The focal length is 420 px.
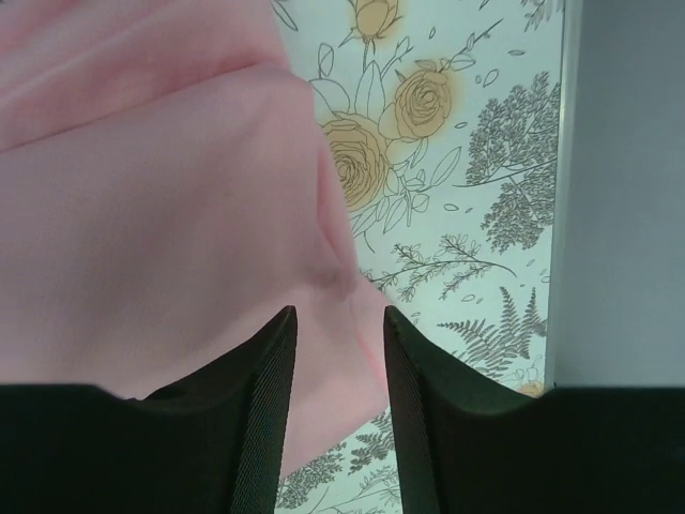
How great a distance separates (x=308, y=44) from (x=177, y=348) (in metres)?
0.121

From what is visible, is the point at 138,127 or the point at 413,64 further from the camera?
the point at 413,64

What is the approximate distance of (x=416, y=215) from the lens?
0.189 meters

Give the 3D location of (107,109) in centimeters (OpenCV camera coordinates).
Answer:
(-7.1, -4.6, 12.5)

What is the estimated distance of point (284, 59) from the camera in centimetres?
13.7

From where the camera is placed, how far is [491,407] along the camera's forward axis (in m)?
0.064

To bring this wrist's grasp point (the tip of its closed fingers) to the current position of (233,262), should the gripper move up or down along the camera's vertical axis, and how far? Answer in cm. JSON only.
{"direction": "up", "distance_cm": 1.9}

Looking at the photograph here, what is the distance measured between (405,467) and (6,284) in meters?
0.130

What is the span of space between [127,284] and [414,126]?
4.84 inches

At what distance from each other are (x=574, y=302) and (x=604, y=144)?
10.5 centimetres

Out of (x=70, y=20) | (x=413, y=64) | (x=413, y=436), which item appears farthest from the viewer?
(x=413, y=64)

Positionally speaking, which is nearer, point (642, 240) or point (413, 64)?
point (413, 64)

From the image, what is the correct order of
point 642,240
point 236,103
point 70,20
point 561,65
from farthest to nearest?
point 642,240 → point 561,65 → point 236,103 → point 70,20

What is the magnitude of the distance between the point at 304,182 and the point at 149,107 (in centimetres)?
5.7

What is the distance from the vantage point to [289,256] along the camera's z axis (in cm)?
16.6

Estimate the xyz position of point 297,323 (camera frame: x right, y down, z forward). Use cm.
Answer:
(-1.5, 2.1, 14.1)

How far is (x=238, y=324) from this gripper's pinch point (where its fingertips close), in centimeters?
4.6

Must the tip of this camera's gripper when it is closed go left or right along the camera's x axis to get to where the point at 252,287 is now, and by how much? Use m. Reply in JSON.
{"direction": "left", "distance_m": 0.034}

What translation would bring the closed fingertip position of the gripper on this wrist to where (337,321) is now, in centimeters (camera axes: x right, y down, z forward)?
(-0.1, 0.8, 4.2)

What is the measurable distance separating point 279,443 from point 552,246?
7.73 inches

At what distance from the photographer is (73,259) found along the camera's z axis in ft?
0.441

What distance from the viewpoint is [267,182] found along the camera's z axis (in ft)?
0.494

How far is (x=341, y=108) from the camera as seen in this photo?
0.503 feet

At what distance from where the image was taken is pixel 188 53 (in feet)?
0.411

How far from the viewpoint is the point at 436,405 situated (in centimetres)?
6.6

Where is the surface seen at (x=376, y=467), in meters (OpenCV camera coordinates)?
(0.021, 0.130, 0.265)

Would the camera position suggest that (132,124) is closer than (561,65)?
Yes
